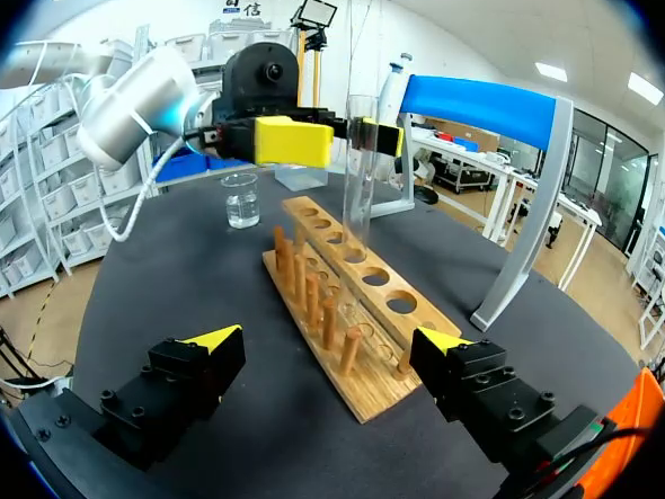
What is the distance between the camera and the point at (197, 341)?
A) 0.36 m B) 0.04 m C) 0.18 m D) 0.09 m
D)
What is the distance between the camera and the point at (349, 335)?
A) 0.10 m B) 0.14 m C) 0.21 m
B)
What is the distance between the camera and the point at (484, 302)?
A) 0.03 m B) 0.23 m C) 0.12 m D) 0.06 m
B)
